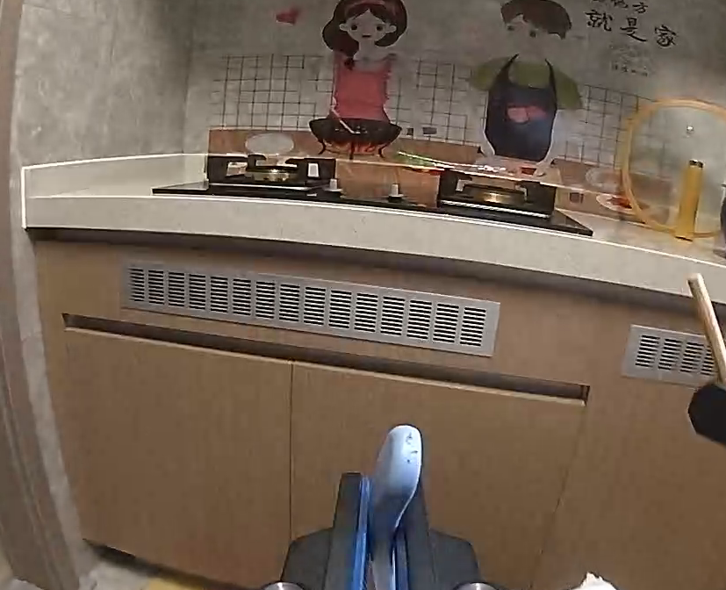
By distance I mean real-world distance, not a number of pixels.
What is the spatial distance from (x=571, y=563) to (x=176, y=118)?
134.3 cm

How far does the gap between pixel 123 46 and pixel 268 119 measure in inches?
16.71

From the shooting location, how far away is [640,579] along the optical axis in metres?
0.796

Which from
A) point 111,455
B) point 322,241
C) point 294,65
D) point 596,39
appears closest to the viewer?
point 322,241

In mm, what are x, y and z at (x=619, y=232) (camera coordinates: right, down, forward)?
(432, -114, 842)

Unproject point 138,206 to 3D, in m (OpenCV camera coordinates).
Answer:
(-0.340, -0.139, 0.766)

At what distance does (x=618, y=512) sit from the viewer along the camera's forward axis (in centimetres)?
77.1

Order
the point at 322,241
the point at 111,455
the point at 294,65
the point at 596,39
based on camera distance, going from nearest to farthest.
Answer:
1. the point at 322,241
2. the point at 111,455
3. the point at 596,39
4. the point at 294,65

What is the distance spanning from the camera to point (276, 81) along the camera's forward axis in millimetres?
1281

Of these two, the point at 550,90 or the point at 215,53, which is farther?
the point at 215,53

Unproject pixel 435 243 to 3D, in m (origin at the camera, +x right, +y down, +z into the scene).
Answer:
(0.095, -0.068, 0.701)

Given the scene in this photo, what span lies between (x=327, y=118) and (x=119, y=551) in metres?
1.174

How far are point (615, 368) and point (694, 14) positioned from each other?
98.6 centimetres

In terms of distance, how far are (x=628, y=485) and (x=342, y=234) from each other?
59.3 cm

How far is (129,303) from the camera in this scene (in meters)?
0.841

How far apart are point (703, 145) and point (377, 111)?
0.805 m

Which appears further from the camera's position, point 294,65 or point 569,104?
point 294,65

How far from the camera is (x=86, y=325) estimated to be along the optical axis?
880 mm

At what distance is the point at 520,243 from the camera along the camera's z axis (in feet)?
2.231

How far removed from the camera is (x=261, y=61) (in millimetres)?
1275

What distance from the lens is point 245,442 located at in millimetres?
863

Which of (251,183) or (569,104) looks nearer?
(251,183)

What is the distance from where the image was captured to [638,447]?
2.424 feet
